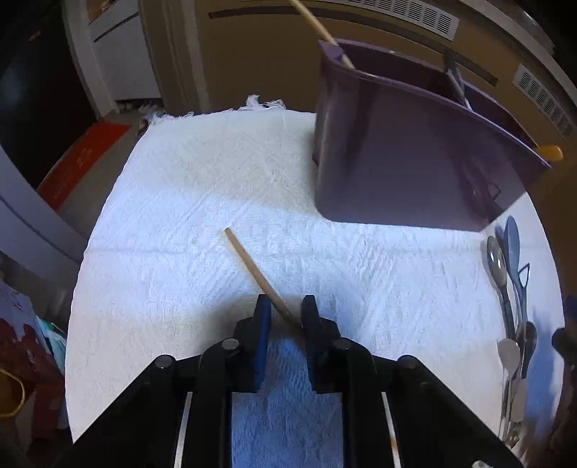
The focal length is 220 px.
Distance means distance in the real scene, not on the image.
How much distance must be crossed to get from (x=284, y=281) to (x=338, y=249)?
0.041 metres

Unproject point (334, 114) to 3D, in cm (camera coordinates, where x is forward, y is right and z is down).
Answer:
(8.6, 2.2, -5.9)

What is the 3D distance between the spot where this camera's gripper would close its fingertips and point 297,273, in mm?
19

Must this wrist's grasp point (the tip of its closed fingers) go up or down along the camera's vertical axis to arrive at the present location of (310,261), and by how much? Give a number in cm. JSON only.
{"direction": "up", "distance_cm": 2.4}

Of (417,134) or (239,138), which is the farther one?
(239,138)

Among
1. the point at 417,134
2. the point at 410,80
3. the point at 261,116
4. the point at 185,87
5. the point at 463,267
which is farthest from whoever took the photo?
the point at 185,87

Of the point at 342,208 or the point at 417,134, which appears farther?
the point at 342,208

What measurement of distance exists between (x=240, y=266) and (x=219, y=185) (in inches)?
2.86

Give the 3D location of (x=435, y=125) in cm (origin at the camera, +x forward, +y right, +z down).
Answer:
(7.1, 6.6, -5.3)

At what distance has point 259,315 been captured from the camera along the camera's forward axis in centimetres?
9.9

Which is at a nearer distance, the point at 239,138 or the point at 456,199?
the point at 456,199

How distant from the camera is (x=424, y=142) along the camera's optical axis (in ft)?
0.269

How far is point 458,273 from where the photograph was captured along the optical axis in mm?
137

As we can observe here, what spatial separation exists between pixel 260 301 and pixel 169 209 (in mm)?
107

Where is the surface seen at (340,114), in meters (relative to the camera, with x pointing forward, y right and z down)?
(0.083, 0.023, -0.057)

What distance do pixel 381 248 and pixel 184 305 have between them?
0.445ft

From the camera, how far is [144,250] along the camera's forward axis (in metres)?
0.140

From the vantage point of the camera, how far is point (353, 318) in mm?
124

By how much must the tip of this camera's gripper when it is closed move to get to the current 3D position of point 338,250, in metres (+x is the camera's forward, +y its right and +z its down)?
(0.013, 0.034, -0.031)

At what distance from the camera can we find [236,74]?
24.06 inches

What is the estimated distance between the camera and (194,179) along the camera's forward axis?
170 mm

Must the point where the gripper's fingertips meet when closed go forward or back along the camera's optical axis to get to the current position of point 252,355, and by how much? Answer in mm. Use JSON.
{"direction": "back", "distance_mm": 55}

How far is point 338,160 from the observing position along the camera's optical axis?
107 mm

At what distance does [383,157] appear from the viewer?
0.312 feet

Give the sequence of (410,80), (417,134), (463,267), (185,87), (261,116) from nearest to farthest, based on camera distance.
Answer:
(417,134) < (410,80) < (463,267) < (261,116) < (185,87)

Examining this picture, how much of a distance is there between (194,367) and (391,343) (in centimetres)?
11.1

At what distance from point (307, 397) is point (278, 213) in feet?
0.398
